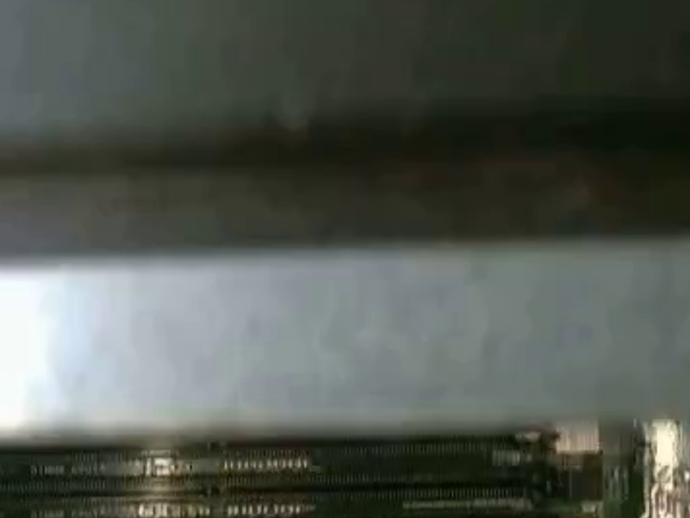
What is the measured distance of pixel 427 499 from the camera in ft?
0.55

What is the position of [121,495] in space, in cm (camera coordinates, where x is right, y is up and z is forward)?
(-5.2, -5.4, 17.1)

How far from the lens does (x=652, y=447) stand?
17.1cm

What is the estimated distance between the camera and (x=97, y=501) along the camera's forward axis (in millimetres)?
171

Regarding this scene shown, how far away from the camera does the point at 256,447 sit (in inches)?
6.64

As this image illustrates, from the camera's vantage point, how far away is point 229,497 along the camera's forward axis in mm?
170

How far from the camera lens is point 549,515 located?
0.17 meters

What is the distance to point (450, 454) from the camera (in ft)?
0.55

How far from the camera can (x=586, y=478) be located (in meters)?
0.17

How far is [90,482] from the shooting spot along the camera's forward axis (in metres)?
0.17
